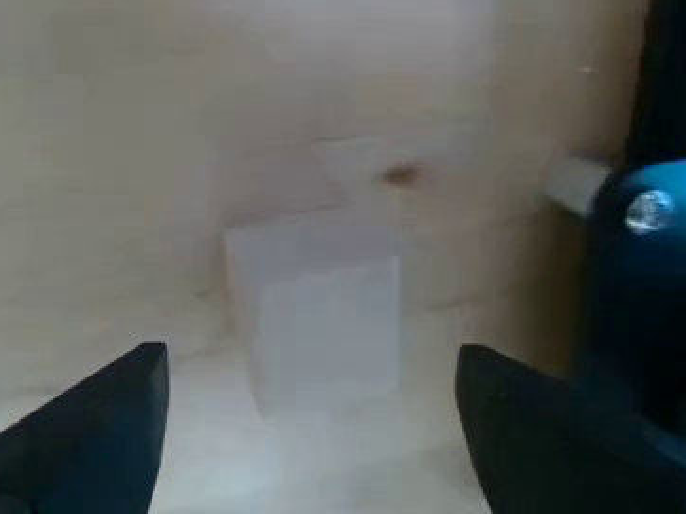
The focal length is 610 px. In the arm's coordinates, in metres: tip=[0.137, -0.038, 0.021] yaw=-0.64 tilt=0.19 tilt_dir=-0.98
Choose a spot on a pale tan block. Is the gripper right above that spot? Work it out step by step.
Pale tan block: at (313, 302)
Where the gripper would land: (302, 328)
Offset right in the picture ≈ 0.002 m
Offset up in the picture ≈ 0.005 m
Picture right, in the arm's axes = (cos(yaw), sin(yaw)) = (cos(-0.64), sin(-0.64)) = (0.802, -0.597)
Picture up, in the arm's axes = (-sin(yaw), cos(yaw)) = (0.597, 0.802)
Move = offset right · picture right + offset up · picture up = 0.002 · (0.802, -0.597) + 0.005 · (0.597, 0.802) = (0.005, 0.003) m
Goal = tip + move = (0.137, -0.038) + (0.005, 0.003) = (0.142, -0.035) m
Distance to move = √(0.005² + 0.003²) = 0.006 m
Lined up (within 0.02 m)? 0.006 < 0.02, so yes
